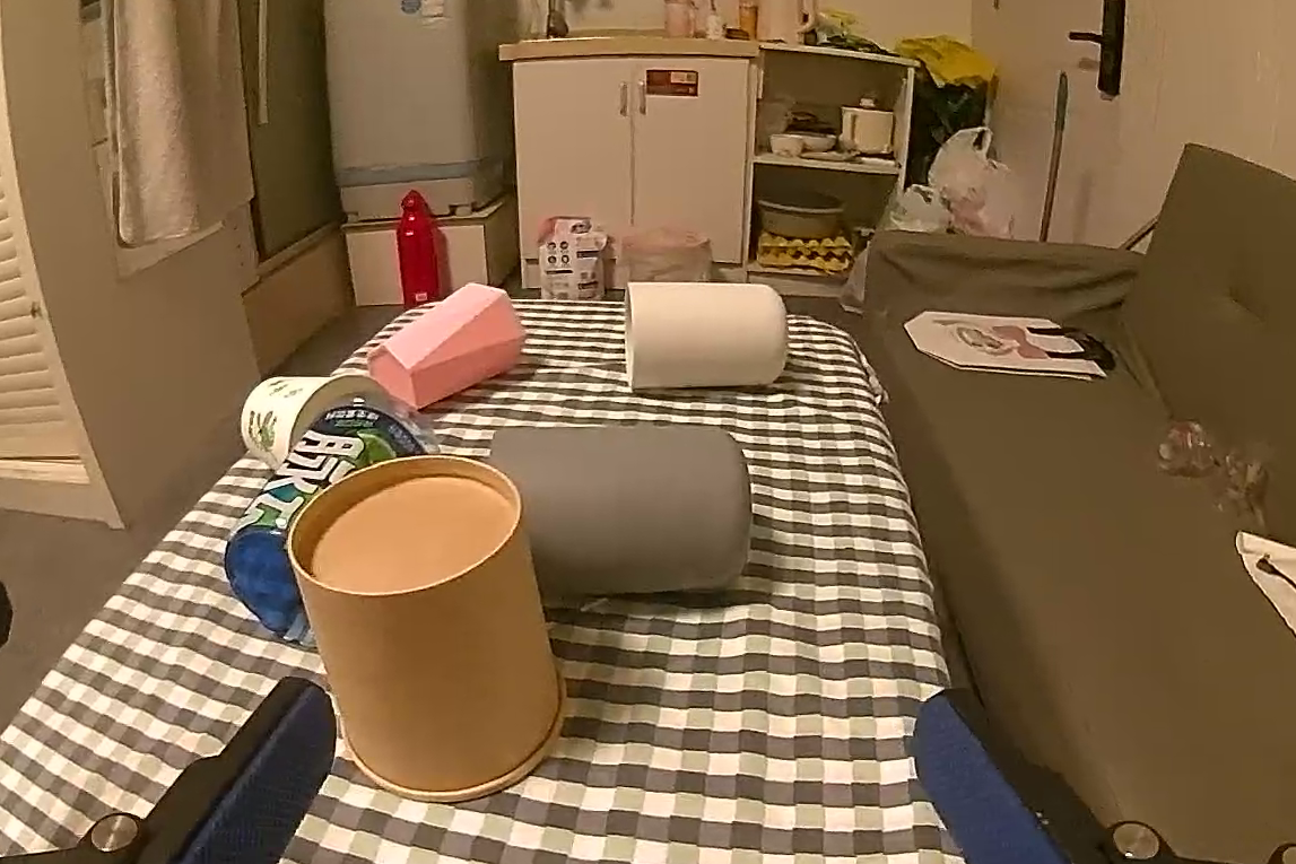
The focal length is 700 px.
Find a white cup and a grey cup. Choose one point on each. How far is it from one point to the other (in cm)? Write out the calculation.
White cup: at (705, 334), depth ≈ 42.6 cm
Grey cup: at (629, 507), depth ≈ 25.9 cm
Difference in the image plane ≈ 11.2 cm
Depth difference = 42.6 - 25.9 = 16.7 cm
Total distance = √(difference in the image plane² + depth difference²) = √(11.2² + 16.7²) = 20.1 cm
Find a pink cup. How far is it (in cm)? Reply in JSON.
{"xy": [449, 349], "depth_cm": 42.4}
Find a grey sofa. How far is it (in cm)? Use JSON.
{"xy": [1071, 537], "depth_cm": 64.1}
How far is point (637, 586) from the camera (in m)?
0.272
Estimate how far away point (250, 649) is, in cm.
26.3
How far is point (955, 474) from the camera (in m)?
0.761
